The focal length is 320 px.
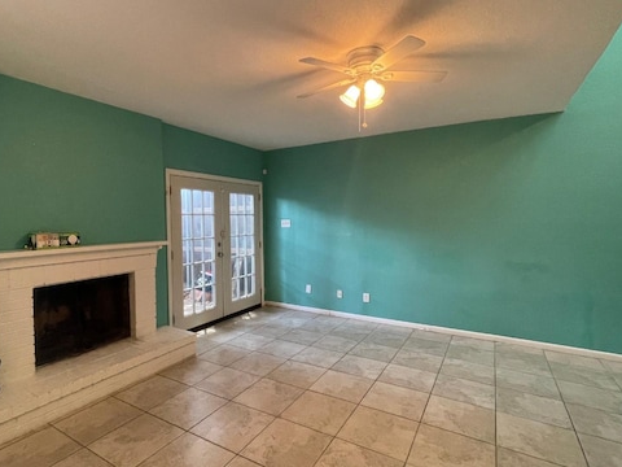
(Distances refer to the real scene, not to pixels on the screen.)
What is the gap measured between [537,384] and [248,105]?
3.60 m

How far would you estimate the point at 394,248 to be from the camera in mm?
4380

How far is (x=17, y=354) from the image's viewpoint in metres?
2.24

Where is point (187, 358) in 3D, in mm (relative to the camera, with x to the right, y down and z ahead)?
(-1287, 1287, 3220)

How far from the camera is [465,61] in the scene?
237 centimetres

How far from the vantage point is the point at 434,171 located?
4.13 m

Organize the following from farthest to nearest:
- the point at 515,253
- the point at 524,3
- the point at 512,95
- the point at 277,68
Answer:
the point at 515,253 > the point at 512,95 > the point at 277,68 > the point at 524,3

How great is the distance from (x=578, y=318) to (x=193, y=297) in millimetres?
4290

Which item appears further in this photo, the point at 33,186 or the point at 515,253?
the point at 515,253

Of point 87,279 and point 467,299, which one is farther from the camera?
point 467,299

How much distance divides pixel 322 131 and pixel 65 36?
2.85 m

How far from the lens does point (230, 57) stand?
2.15 meters

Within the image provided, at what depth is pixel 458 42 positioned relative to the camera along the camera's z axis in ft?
6.86

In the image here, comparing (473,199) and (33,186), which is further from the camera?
(473,199)

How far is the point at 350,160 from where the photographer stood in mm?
4597

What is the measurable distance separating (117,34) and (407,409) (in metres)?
3.19

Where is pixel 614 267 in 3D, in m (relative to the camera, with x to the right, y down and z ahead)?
(2.96, 0.34, 3.46)

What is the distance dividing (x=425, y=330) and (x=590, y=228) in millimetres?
1994

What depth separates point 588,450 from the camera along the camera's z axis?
215cm

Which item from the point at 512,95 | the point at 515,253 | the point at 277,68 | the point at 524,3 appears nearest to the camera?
the point at 524,3

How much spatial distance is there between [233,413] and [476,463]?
62.2 inches

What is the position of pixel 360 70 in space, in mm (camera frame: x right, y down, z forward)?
(318, -1081, 2186)

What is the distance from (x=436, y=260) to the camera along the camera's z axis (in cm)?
417
